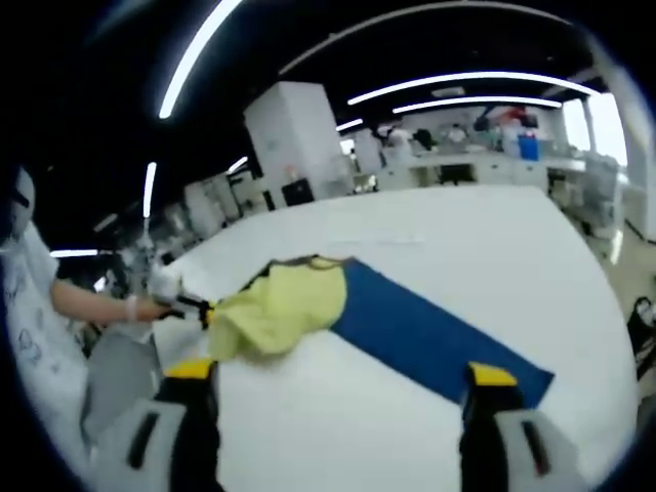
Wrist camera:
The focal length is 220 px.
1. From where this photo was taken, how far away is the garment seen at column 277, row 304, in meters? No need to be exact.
0.41 m or so.
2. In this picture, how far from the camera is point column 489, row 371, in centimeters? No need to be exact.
8 cm from the camera.
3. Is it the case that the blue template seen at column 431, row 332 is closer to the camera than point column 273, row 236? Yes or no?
yes
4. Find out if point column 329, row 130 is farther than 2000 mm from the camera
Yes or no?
yes
